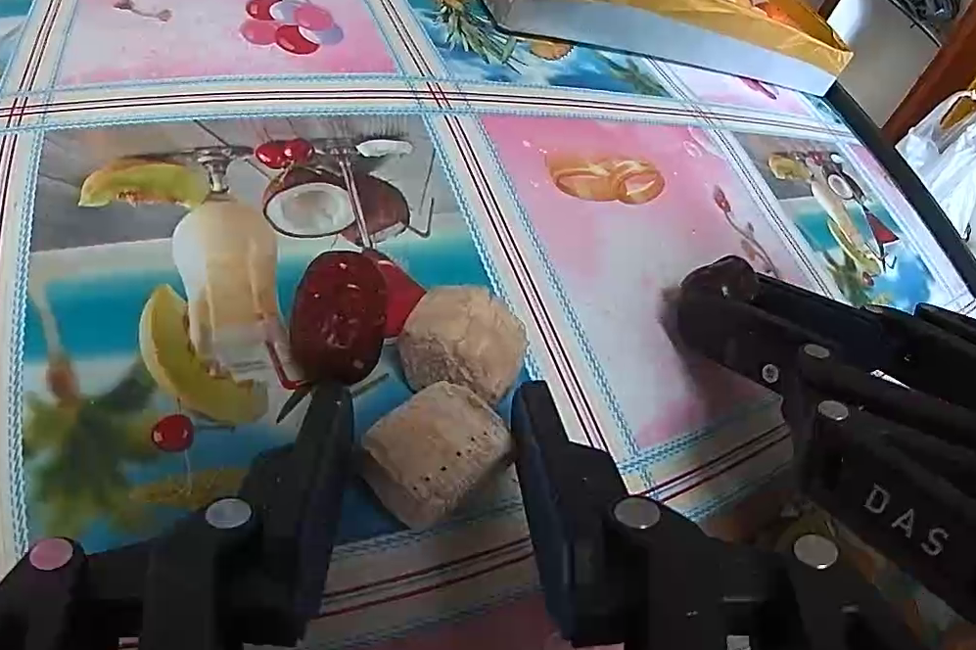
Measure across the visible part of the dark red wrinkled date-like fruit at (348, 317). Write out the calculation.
True size ≈ 2.1 cm
Edges: (291, 314), (386, 319)
Size in the image = √((386 - 291)² + (319 - 314)²) = 95 px
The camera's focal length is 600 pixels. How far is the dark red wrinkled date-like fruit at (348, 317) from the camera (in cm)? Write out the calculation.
Distance = focal length · true size / size in the image = 600 · 2.1 / 95 = 13.3 cm
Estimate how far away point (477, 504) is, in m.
0.125
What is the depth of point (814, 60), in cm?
33.4
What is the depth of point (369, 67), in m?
0.217
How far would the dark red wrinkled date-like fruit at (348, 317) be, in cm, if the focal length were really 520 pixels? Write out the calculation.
Distance = focal length · true size / size in the image = 520 · 2.1 / 95 = 11.5 cm
